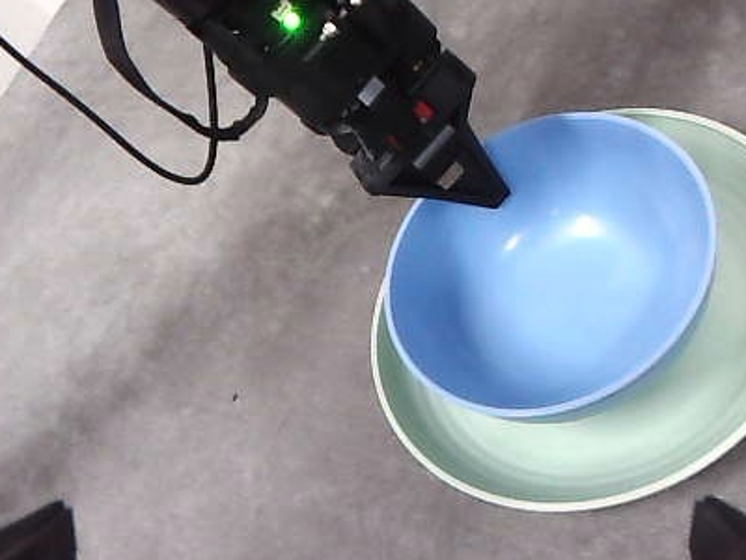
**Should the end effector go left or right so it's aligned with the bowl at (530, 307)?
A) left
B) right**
B

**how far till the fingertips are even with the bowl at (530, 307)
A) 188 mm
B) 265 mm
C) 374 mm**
B

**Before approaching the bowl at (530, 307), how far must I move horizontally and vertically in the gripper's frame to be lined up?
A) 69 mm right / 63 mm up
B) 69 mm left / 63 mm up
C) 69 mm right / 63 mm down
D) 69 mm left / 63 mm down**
C

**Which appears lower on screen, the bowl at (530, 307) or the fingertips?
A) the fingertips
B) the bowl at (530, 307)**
A

